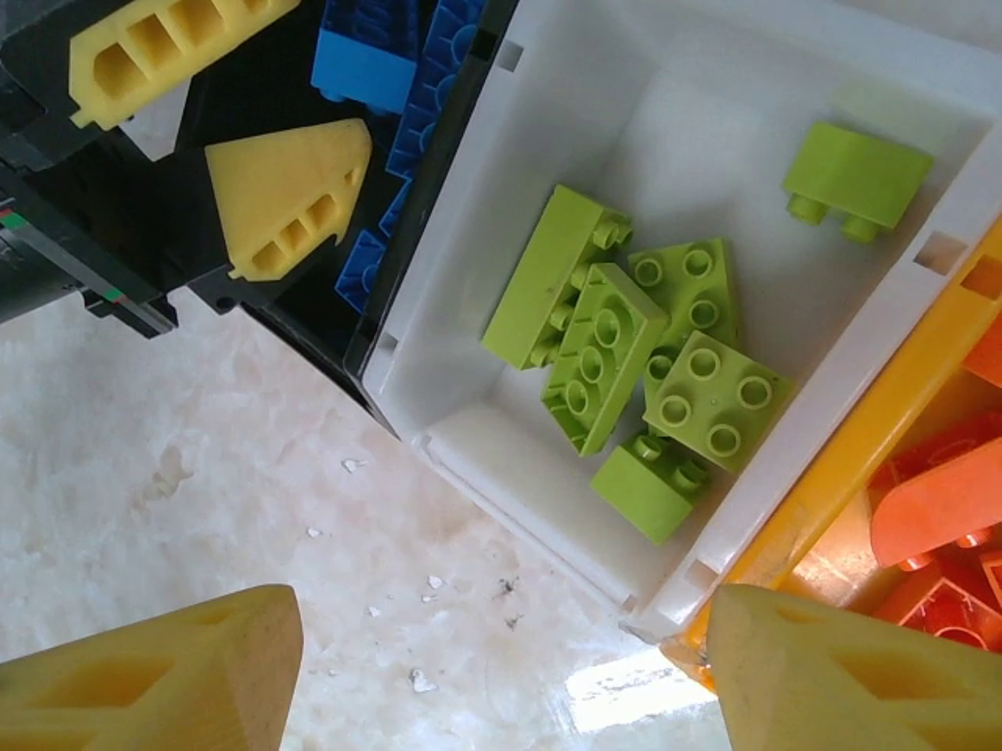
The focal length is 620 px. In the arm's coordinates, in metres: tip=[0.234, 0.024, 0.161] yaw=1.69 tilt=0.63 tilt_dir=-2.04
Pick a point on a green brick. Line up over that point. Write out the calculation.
Green brick: at (617, 321)
Going straight down, the gripper lands at: (707, 445)
Offset right in the picture ≈ -0.025 m
Offset up in the picture ≈ 0.042 m
Picture right, in the arm's axes = (cos(yaw), sin(yaw)) = (cos(1.69), sin(1.69)) = (-0.119, 0.993)
Picture up, in the arm's axes = (-sin(yaw), cos(yaw)) = (-0.993, -0.119)
Move = offset right · picture right + offset up · picture up = -0.025 · (-0.119, 0.993) + 0.042 · (-0.993, -0.119) = (-0.039, -0.030) m
New position = tip + move = (0.234, 0.024) + (-0.039, -0.030) = (0.195, -0.006) m
Length of the move = √((-0.039)² + (-0.030)²) = 0.049 m
Lined up already (within 0.02 m)? 0.049 ≥ 0.02, so no
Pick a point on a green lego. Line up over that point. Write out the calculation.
Green lego: at (580, 233)
Going straight down, the gripper lands at: (707, 445)
Offset right in the picture ≈ -0.039 m
Offset up in the picture ≈ 0.071 m
Picture right, in the arm's axes = (cos(yaw), sin(yaw)) = (cos(1.69), sin(1.69)) = (-0.119, 0.993)
Picture up, in the arm's axes = (-sin(yaw), cos(yaw)) = (-0.993, -0.119)
Move = offset right · picture right + offset up · picture up = -0.039 · (-0.119, 0.993) + 0.071 · (-0.993, -0.119) = (-0.066, -0.047) m
New position = tip + move = (0.234, 0.024) + (-0.066, -0.047) = (0.168, -0.023) m
Length of the move = √((-0.066)² + (-0.047)²) = 0.081 m
Lined up already (within 0.02 m)? 0.081 ≥ 0.02, so no
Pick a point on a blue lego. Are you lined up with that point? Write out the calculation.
Blue lego: at (367, 46)
Going straight down, the gripper lands at: (707, 445)
Offset right in the picture ≈ -0.096 m
Offset up in the picture ≈ 0.129 m
Picture right, in the arm's axes = (cos(yaw), sin(yaw)) = (cos(1.69), sin(1.69)) = (-0.119, 0.993)
Picture up, in the arm's axes = (-sin(yaw), cos(yaw)) = (-0.993, -0.119)
Move = offset right · picture right + offset up · picture up = -0.096 · (-0.119, 0.993) + 0.129 · (-0.993, -0.119) = (-0.117, -0.111) m
New position = tip + move = (0.234, 0.024) + (-0.117, -0.111) = (0.117, -0.087) m
Length of the move = √((-0.117)² + (-0.111)²) = 0.161 m
Lined up (within 0.02 m)? 0.161 ≥ 0.02, so no
